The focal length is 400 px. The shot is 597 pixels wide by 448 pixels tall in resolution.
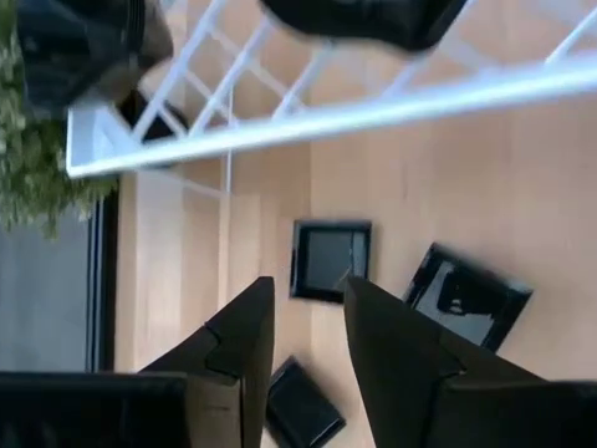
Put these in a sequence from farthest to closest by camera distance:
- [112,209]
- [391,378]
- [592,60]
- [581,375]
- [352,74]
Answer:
1. [112,209]
2. [352,74]
3. [581,375]
4. [592,60]
5. [391,378]

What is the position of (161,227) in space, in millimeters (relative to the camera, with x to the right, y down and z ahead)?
(-141, 3, 400)

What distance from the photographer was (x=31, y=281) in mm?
2011

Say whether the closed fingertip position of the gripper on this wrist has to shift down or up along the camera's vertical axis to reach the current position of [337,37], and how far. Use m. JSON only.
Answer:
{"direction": "up", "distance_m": 0.084}

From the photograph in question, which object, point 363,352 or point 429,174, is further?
point 429,174

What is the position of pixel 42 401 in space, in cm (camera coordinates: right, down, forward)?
(-2.2, 1.5, 3.3)

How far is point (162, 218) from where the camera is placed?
400 millimetres

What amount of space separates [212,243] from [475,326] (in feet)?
0.737

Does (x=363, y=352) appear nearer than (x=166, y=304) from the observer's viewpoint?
Yes

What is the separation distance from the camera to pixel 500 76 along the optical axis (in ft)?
0.455

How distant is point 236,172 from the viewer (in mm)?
364

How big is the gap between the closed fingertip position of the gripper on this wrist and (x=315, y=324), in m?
0.216

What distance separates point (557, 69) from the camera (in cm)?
13.1

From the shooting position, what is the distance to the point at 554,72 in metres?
0.131

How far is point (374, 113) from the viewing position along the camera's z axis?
15.6cm

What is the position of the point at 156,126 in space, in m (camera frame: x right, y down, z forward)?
(-0.125, -0.085, 0.343)

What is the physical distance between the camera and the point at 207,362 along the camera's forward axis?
6.1 centimetres

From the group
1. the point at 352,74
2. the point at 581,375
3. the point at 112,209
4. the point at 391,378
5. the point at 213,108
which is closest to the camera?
the point at 391,378

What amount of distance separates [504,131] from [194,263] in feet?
0.894

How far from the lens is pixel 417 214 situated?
292 millimetres

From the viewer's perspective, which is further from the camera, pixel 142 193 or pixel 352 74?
pixel 142 193

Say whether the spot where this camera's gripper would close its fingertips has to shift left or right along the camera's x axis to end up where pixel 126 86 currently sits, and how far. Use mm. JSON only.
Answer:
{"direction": "left", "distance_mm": 94}

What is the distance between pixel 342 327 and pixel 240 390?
25.3cm

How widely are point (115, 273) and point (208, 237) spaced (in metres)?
0.135

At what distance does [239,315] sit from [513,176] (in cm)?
24.4

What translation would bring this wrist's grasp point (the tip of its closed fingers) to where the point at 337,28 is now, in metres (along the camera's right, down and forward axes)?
(0.013, -0.087, 0.029)

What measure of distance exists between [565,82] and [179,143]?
0.157 metres
